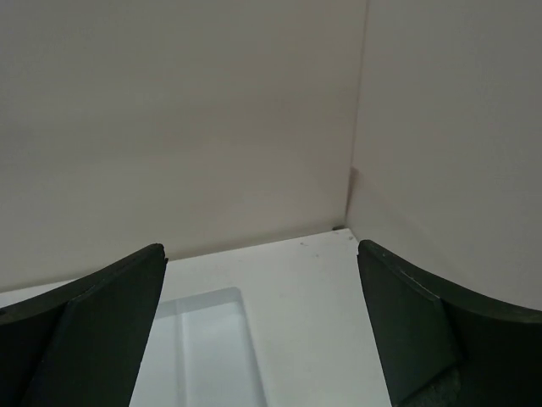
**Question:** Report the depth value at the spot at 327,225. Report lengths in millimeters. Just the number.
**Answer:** 726

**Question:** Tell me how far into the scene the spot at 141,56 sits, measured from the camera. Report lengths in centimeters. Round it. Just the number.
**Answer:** 46

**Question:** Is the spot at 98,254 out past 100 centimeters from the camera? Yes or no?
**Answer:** No.

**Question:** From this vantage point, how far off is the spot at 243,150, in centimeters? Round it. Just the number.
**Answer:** 58

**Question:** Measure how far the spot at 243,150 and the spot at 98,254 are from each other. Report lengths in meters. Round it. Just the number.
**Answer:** 0.33

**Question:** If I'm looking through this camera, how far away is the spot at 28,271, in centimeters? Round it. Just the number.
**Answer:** 59

